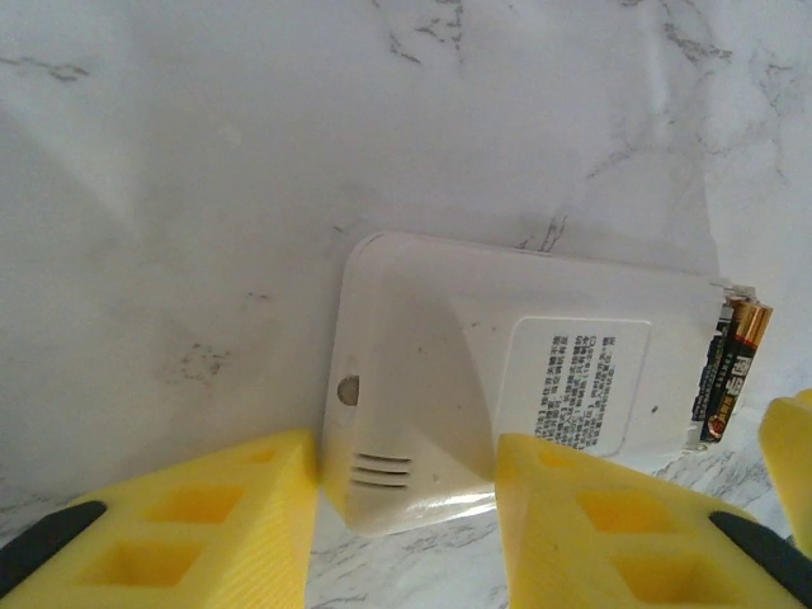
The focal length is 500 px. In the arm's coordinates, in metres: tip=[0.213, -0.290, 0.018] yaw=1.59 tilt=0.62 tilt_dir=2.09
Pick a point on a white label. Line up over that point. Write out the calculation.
White label: pixel (574, 368)
Spot straight below the gripper: (409, 457)
Offset right in the image ≈ 0.031 m
Offset up in the image ≈ 0.015 m
Image right, in the arm's axes = (cos(yaw), sin(yaw)) = (cos(1.59), sin(1.59)) = (-0.019, 1.000)
Image up, in the arm's axes = (-sin(yaw), cos(yaw)) = (-1.000, -0.019)
Move = offset right × image right + offset up × image up = 0.031 × (-0.019, 1.000) + 0.015 × (-1.000, -0.019) = (-0.016, 0.031) m
New position = tip + move = (0.213, -0.290) + (-0.016, 0.031) = (0.197, -0.259) m
Distance to move = √((-0.016)² + 0.031²) = 0.035 m
Lined up to begin with (within 0.02 m)? 0.035 ≥ 0.02, so no
